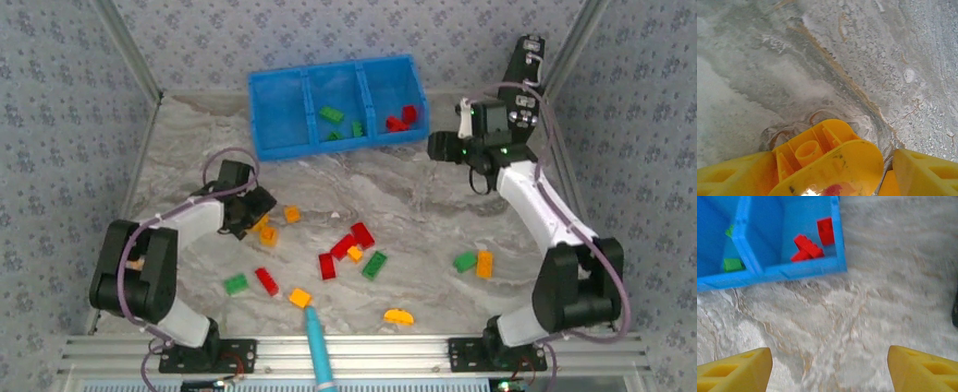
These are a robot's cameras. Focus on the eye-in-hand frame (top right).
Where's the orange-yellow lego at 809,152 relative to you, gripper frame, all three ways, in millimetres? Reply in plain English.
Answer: 12mm to the left, 11mm up and 7mm back in the hand's frame.
